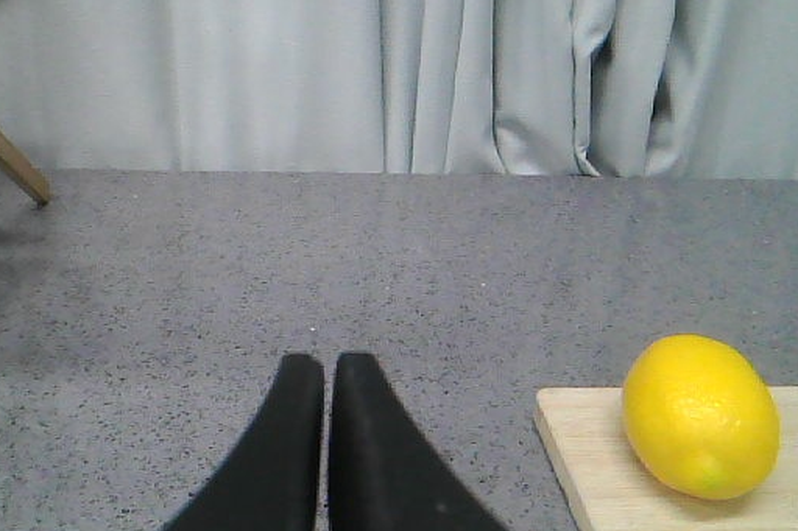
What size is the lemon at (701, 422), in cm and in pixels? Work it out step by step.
Real size: about 7.5 cm
Opposite edges: (701, 335), (701, 499)
Apparent size = 499 - 335 = 164 px
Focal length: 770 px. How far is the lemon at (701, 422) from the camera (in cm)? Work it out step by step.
Depth = focal length * real size / apparent size = 770 * 7.5 / 164 = 35.2 cm
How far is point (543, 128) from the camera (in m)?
0.717
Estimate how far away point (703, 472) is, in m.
0.340
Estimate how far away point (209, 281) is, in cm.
55.8
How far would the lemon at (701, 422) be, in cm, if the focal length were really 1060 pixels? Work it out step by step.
Depth = focal length * real size / apparent size = 1060 * 7.5 / 164 = 48.5 cm
